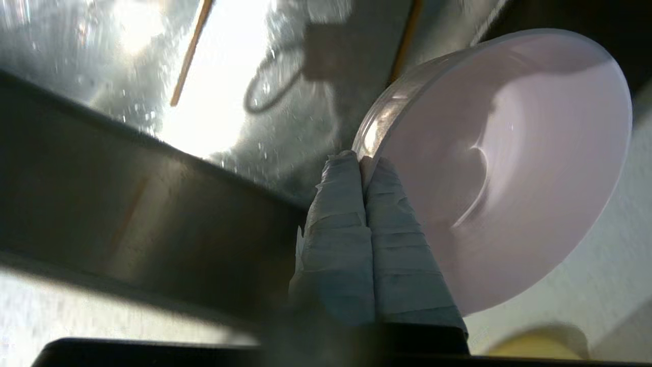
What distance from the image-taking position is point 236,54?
351mm

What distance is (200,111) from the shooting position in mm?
367

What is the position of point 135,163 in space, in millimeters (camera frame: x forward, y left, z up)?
(338, 199, 22)

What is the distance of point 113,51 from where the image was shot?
12.71 inches

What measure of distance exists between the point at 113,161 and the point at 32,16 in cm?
14.6

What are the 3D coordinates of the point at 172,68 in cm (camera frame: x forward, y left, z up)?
(34.1, 16.2, 12.2)

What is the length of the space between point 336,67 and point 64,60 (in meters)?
0.28

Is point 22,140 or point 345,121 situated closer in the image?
point 22,140

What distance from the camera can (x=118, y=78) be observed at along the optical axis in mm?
335

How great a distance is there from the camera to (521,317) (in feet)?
0.92

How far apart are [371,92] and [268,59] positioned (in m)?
0.12

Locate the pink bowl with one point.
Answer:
(509, 168)

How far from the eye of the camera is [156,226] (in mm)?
300

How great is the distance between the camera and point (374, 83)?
0.39 metres

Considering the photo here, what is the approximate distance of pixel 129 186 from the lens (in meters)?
0.32

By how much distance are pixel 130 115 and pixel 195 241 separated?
163 millimetres

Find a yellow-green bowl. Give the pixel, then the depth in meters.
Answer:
(535, 344), 0.293 meters
